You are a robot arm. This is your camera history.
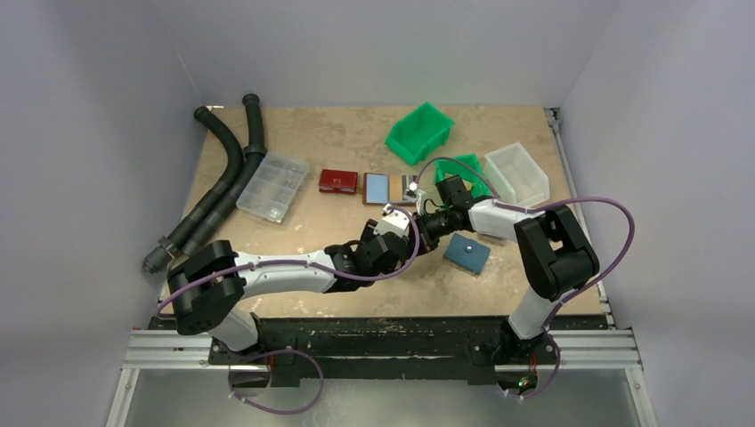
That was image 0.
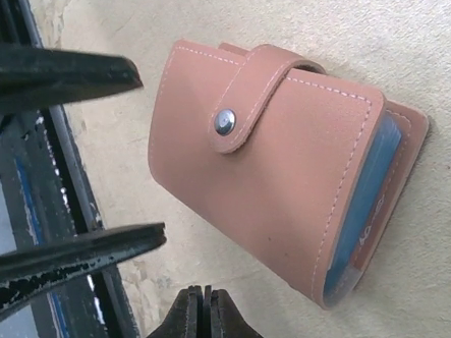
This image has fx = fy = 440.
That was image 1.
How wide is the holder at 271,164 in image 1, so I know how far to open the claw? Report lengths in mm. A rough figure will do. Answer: Approximately 71 millimeters
